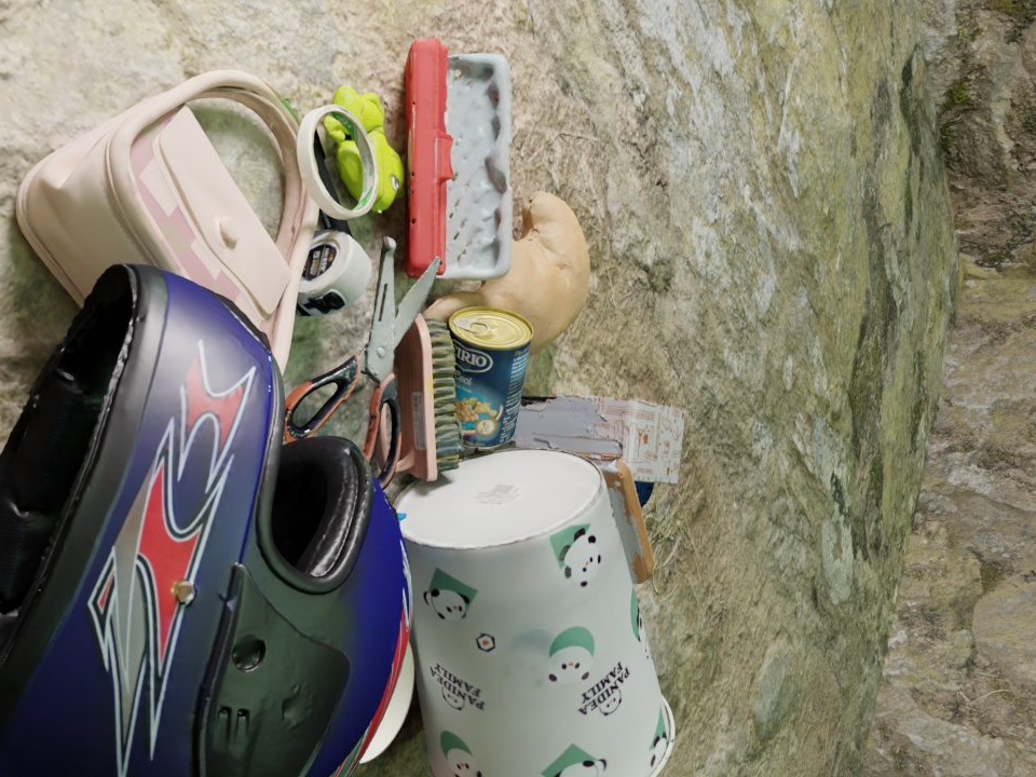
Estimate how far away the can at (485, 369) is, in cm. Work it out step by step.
Endpoints: (485, 307), (499, 447)
Physical size ≈ 12.9 cm
Size in pixels = √((499 - 485)² + (447 - 307)²) = 141 px
Focal length ≈ 990 px
Depth = focal length × physical size / size in pixels = 990 × 12.9 / 141 = 90.6 cm
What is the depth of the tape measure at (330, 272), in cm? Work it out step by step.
Endpoints: (330, 229), (330, 314)
Physical size ≈ 6.6 cm
Size in pixels = 314 - 229 = 85 px
Depth = focal length × physical size / size in pixels = 990 × 6.6 / 85 = 76.9 cm
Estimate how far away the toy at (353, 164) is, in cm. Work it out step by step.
Endpoints: (340, 85), (383, 212)
Physical size ≈ 11.0 cm
Size in pixels = √((383 - 340)² + (212 - 85)²) = 134 px
Depth = focal length × physical size / size in pixels = 990 × 11.0 / 134 = 81.3 cm
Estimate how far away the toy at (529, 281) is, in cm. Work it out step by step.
Endpoints: (558, 197), (442, 321)
Physical size ≈ 16.7 cm
Size in pixels = √((558 - 442)² + (321 - 197)²) = 170 px
Depth = focal length × physical size / size in pixels = 990 × 16.7 / 170 = 97.3 cm
